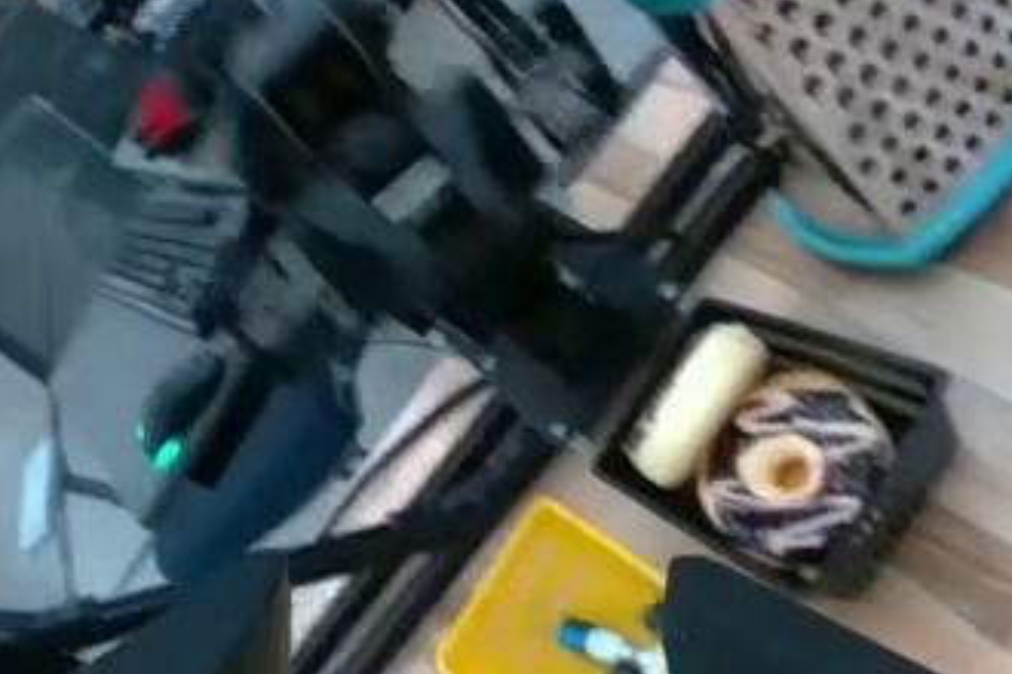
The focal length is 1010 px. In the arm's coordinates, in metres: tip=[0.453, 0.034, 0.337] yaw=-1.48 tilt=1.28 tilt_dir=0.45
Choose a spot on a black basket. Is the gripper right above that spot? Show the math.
Black basket: at (893, 378)
Where the gripper would land: right of the picture
Gap right in the picture ≈ -0.021 m
Gap up in the picture ≈ 0.246 m
Picture right, in the arm's axes = (cos(yaw), sin(yaw)) = (cos(-1.48), sin(-1.48)) = (0.091, -0.996)
Picture up, in the arm's axes = (-sin(yaw), cos(yaw)) = (0.996, 0.091)
Move = gap right × picture right + gap up × picture up = -0.021 × (0.091, -0.996) + 0.246 × (0.996, 0.091) = (0.243, 0.043) m
Goal = tip + move = (0.453, 0.034) + (0.243, 0.043) = (0.696, 0.077) m
Length of the move = √(0.243² + 0.043²) = 0.247 m
Lined up (within 0.02 m)? 0.247 ≥ 0.02, so no
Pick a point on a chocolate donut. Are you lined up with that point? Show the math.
Chocolate donut: at (798, 461)
Where the gripper would land: right of the picture
Gap right in the picture ≈ -0.069 m
Gap up in the picture ≈ 0.227 m
Picture right, in the arm's axes = (cos(yaw), sin(yaw)) = (cos(-1.48), sin(-1.48)) = (0.091, -0.996)
Picture up, in the arm's axes = (-sin(yaw), cos(yaw)) = (0.996, 0.091)
Move = gap right × picture right + gap up × picture up = -0.069 × (0.091, -0.996) + 0.227 × (0.996, 0.091) = (0.220, 0.089) m
Goal = tip + move = (0.453, 0.034) + (0.220, 0.089) = (0.673, 0.123) m
Length of the move = √(0.220² + 0.089²) = 0.237 m
Lined up (within 0.02 m)? 0.237 ≥ 0.02, so no
